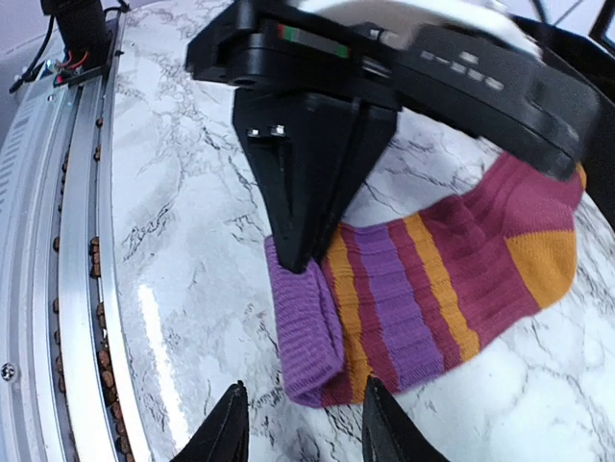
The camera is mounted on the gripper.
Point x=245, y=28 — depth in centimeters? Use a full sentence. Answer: The camera is separated from point x=245, y=28 by 8.7cm.
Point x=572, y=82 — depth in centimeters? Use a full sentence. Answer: The camera is separated from point x=572, y=82 by 4.3cm.
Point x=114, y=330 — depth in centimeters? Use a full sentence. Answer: The camera is separated from point x=114, y=330 by 14.0cm.
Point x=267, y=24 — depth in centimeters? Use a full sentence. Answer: The camera is separated from point x=267, y=24 by 8.8cm.
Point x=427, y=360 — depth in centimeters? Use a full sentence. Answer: The camera is separated from point x=427, y=360 by 13.1cm.
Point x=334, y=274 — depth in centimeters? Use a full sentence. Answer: The camera is separated from point x=334, y=274 by 14.7cm.
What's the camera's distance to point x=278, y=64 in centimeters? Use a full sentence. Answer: Point x=278, y=64 lies at roughly 9.3cm from the camera.
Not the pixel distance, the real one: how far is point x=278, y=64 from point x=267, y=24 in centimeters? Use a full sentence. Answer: The real-world distance between point x=278, y=64 and point x=267, y=24 is approximately 1.4cm.
